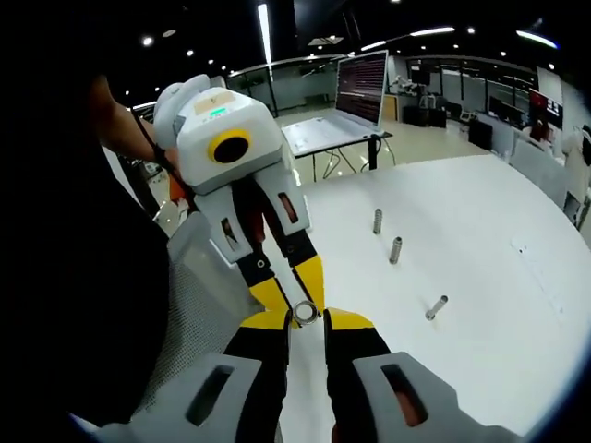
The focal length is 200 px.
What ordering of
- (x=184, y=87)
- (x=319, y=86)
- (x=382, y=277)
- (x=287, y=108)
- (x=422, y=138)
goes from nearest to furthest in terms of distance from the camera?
(x=184, y=87)
(x=382, y=277)
(x=422, y=138)
(x=319, y=86)
(x=287, y=108)

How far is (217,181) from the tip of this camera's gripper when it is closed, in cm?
11.5

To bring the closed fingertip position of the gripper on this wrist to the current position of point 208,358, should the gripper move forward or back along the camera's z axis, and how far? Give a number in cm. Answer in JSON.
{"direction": "back", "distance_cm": 7.2}

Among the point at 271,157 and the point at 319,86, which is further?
the point at 319,86

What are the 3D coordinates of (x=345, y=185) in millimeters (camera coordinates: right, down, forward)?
(125, -117, 559)

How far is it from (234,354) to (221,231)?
9.8cm

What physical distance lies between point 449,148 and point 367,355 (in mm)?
3851

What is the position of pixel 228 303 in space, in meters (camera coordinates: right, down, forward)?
(-0.117, 0.122, 0.274)

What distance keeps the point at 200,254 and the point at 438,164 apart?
789mm

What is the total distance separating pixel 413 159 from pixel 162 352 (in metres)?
2.99

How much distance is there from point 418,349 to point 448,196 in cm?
43.0

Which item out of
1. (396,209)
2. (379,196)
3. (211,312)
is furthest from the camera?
(379,196)

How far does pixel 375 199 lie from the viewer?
0.48 metres

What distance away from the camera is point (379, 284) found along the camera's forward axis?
30.0 cm

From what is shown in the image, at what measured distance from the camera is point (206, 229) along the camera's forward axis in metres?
0.30

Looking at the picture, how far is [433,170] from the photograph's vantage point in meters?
0.56

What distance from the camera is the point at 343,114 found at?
0.65 meters

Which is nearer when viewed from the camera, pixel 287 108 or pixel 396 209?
pixel 396 209

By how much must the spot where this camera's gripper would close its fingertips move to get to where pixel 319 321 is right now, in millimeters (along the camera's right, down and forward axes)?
(20, 85, 147)

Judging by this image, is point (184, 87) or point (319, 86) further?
point (319, 86)

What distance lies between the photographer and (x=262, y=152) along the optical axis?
0.13 m

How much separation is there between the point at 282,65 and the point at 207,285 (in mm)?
6180

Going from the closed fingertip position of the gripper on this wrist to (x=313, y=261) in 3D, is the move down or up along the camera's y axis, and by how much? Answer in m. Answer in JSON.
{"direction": "up", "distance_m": 0.035}

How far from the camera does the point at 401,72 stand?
11.742 feet

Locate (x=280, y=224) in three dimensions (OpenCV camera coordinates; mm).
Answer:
(-18, -1, 149)

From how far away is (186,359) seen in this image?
0.16 m

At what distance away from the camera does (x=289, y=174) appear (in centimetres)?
15.5
